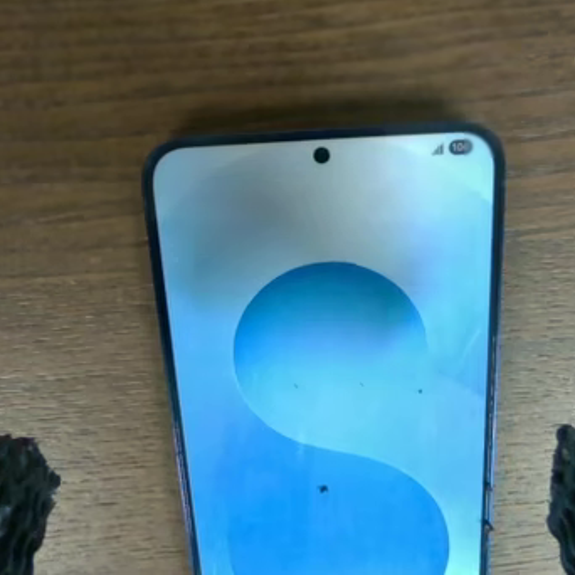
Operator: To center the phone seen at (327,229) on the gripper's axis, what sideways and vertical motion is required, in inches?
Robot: right 0.2 / up 1.2
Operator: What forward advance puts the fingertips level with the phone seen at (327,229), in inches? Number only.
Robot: 1.5
